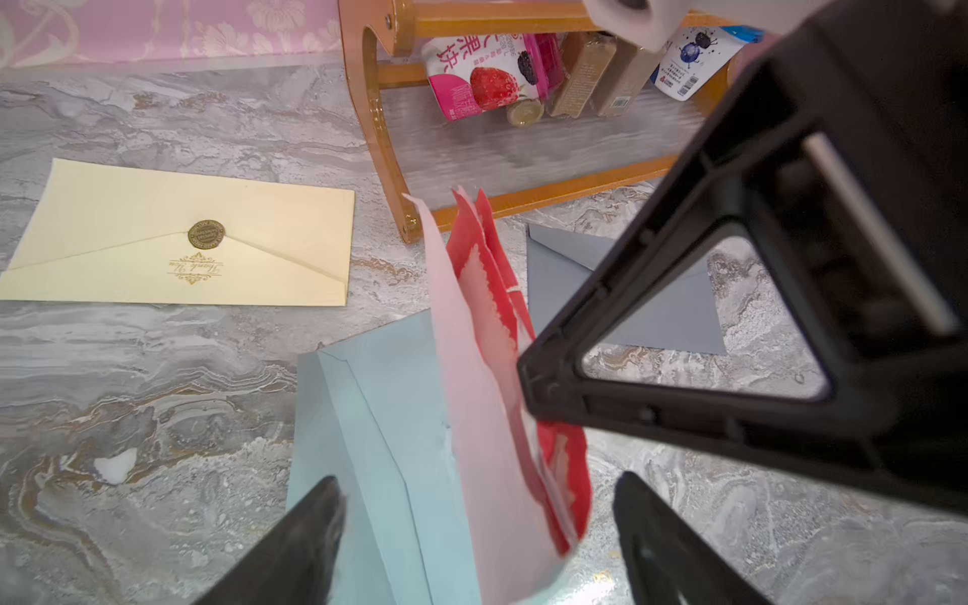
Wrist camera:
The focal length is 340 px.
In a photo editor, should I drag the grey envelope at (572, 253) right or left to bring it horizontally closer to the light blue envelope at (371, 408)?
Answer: left
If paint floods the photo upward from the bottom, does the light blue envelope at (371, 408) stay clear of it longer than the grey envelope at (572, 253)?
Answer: no
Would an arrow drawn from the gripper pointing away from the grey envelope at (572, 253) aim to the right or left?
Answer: left
